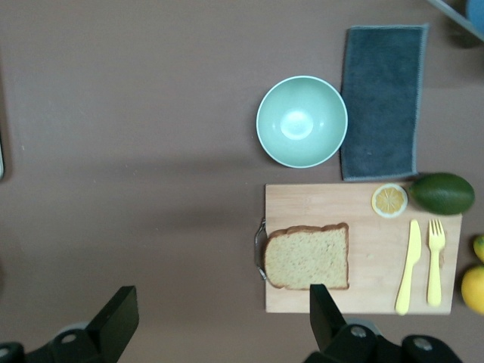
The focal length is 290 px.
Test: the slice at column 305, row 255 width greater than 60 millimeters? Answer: Yes
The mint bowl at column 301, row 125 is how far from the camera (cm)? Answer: 46.8 centimeters
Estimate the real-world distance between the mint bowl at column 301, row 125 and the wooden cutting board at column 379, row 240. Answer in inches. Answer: 9.4 inches
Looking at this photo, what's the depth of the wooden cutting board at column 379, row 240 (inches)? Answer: 19.6 inches
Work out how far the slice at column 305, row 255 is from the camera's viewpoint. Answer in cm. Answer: 49.6 centimeters
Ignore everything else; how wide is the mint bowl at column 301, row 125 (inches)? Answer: 5.2 inches
